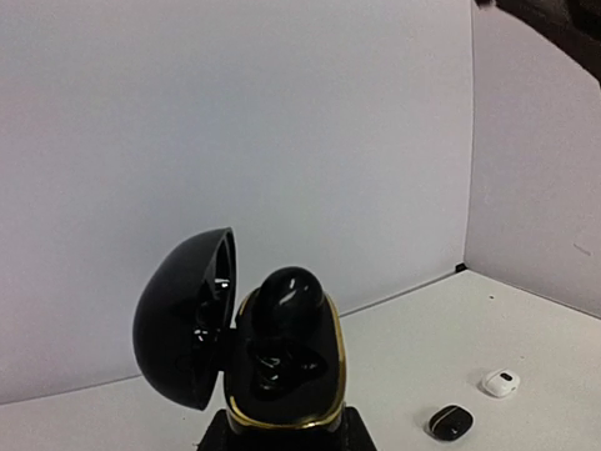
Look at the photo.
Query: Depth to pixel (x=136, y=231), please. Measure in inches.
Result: 22.0 in
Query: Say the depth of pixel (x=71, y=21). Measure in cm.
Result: 43.8 cm
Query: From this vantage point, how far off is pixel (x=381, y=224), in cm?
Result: 81.3 cm
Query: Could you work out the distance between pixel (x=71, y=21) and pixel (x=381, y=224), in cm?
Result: 63.4 cm
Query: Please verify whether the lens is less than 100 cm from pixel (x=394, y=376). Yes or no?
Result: yes
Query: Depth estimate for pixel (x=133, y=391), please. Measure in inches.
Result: 21.6 in
